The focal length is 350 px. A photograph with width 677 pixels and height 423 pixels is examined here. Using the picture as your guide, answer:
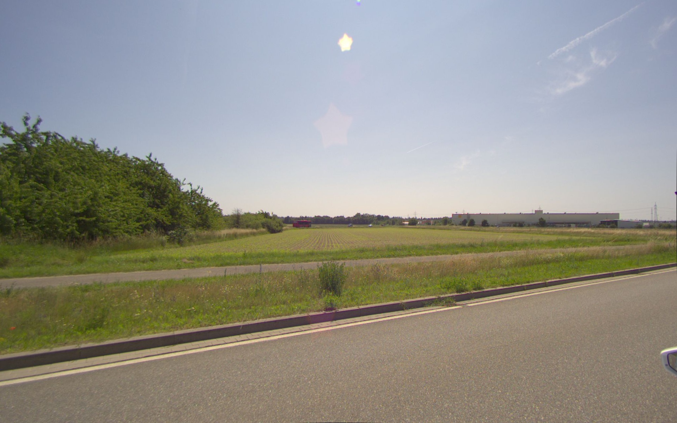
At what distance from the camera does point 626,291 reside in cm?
807

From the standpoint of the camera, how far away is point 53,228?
16.3 m

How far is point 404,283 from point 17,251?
45.5 ft

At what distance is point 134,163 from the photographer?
105ft

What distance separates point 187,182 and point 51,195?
2436 cm

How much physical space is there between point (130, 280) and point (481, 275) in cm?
954

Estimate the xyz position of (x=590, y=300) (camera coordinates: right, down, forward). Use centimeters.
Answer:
(516, 172, 718)

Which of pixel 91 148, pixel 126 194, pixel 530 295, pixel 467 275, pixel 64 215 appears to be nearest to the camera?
pixel 530 295

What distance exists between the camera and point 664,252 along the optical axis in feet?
55.5

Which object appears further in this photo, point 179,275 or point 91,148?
point 91,148

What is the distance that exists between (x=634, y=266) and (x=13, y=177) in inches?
1048

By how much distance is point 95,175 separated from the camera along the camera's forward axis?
2361 centimetres

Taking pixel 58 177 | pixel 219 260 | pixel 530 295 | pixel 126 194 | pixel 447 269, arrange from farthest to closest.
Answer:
pixel 126 194 → pixel 58 177 → pixel 219 260 → pixel 447 269 → pixel 530 295

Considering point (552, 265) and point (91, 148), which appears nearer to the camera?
point (552, 265)

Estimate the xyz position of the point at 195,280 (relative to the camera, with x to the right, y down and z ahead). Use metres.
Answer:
(-4.08, 1.79, 9.71)

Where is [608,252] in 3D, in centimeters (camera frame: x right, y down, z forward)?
(1231, 169, 1601)

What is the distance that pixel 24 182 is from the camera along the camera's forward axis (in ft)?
60.7

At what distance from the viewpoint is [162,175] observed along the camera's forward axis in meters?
32.8

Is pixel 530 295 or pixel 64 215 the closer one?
pixel 530 295

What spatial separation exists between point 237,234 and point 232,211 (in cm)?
1910

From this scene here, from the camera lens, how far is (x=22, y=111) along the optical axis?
18.9 meters

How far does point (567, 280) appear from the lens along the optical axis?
9973 millimetres

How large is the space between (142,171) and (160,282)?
26.8 meters
